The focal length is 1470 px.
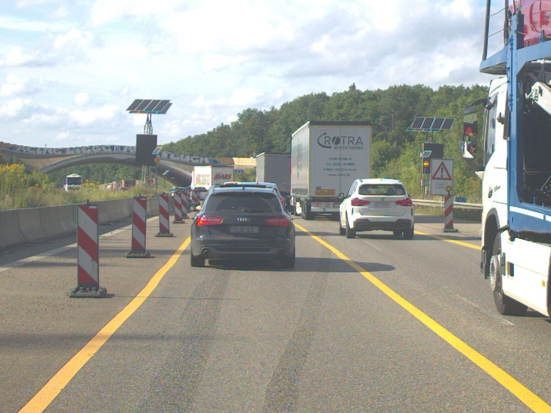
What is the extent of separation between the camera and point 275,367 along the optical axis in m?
11.9

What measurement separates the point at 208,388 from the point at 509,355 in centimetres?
348

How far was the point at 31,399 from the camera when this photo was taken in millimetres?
10058

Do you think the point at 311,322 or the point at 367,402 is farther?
the point at 311,322

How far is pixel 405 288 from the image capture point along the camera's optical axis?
2115 centimetres

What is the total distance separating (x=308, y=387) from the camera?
35.5ft

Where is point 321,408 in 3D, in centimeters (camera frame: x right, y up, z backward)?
(31, -135, -989)

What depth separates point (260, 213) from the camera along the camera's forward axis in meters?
24.9

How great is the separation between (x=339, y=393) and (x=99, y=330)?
463cm

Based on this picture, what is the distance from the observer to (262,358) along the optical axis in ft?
41.4

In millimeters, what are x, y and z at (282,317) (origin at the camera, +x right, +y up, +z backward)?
(80, -1233, -16368)

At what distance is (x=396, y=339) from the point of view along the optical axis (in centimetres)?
1438

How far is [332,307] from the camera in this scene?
59.0 feet

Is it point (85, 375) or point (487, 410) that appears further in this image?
point (85, 375)

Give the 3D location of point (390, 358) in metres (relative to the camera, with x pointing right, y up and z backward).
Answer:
(1.00, -1.32, -12.78)

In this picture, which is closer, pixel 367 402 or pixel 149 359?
pixel 367 402

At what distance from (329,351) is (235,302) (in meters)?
5.34

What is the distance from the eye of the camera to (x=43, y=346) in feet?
43.3

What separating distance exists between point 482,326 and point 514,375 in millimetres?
4030

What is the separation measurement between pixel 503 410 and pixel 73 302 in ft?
28.6

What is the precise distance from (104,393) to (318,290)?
9.96 meters

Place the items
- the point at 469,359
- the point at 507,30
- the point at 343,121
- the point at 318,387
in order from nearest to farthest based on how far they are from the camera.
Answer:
1. the point at 318,387
2. the point at 469,359
3. the point at 507,30
4. the point at 343,121

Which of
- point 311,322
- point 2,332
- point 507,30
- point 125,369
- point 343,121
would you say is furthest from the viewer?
point 343,121
